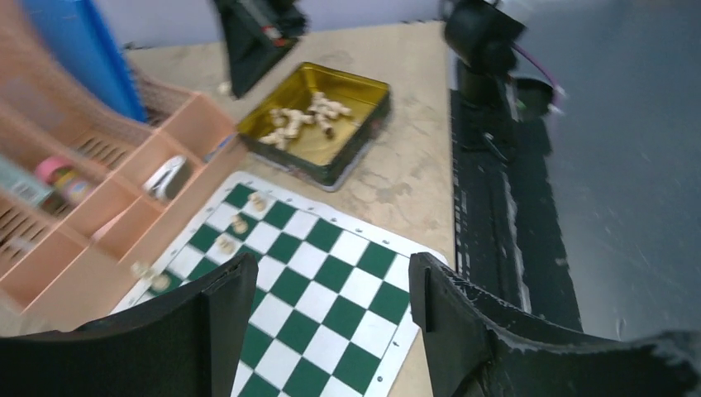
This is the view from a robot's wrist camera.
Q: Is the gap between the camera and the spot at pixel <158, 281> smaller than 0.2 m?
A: no
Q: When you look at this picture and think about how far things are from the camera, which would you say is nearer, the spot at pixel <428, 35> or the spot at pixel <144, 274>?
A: the spot at pixel <144, 274>
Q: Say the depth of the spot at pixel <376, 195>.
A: roughly 0.464 m
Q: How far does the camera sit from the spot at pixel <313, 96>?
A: roughly 0.591 m
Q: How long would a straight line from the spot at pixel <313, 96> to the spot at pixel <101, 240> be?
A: roughly 0.365 m
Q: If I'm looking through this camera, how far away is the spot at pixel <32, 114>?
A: roughly 0.552 m
